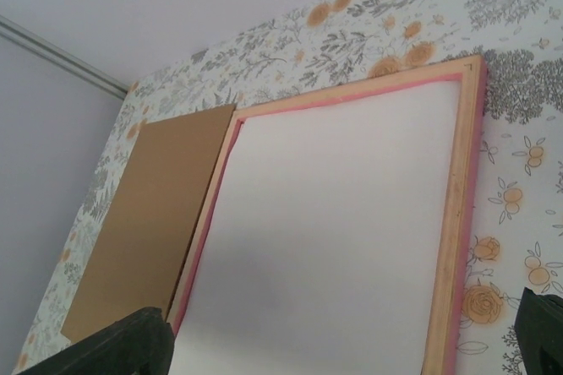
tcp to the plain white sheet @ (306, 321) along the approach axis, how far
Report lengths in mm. 184 mm
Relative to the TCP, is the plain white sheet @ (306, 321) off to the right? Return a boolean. False
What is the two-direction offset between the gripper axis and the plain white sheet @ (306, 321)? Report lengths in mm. Left: 35 mm; down: 178 mm
